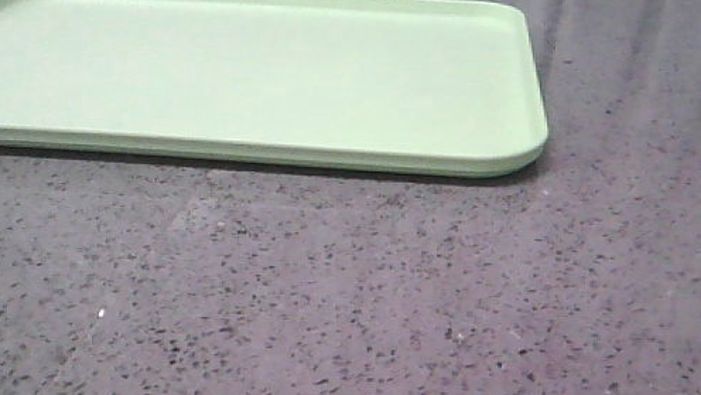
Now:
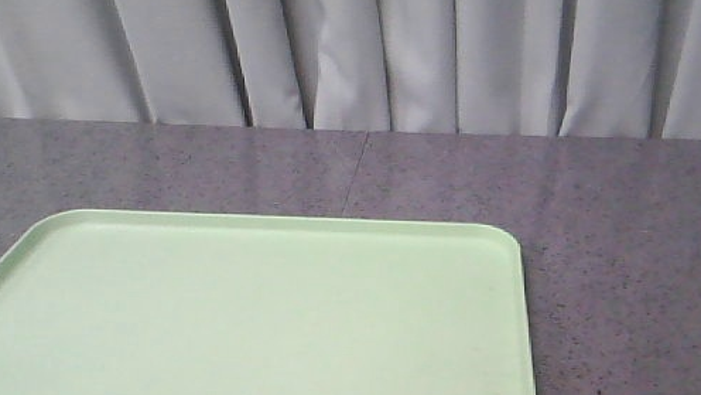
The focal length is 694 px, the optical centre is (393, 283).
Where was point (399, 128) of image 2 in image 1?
out of view
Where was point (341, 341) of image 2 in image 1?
[329, 71]
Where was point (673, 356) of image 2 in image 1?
[687, 93]
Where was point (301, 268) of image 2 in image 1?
[289, 28]
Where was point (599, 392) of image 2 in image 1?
[609, 112]
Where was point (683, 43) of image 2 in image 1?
out of view
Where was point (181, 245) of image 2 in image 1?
[160, 10]
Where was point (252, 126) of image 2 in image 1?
out of view
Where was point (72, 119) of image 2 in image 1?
out of view
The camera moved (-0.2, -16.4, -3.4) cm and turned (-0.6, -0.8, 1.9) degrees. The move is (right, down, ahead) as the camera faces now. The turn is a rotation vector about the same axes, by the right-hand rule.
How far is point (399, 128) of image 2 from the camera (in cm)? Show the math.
In image 1: out of view, so can't triangulate
Depth ≈ 72.1 cm
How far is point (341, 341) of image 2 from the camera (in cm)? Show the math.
In image 1: (329, 71)
Lens distortion: small
Without the rotation = (329, 71) rotated by (0.6, 0.8, -1.9) degrees = (331, 65)
Disparity in y = 65 - 341 = -276 px
Pixels from centre = 65 - 283 = -218 px
Depth = (focal length * move down - pixels from centre * move ahead) / disparity = (694 * (-16.4) - (-218) * (-3.4)) / (-276) = (-11381.6 - 741.2) / (-276) = -12122.8 / (-276) = 43.9 cm
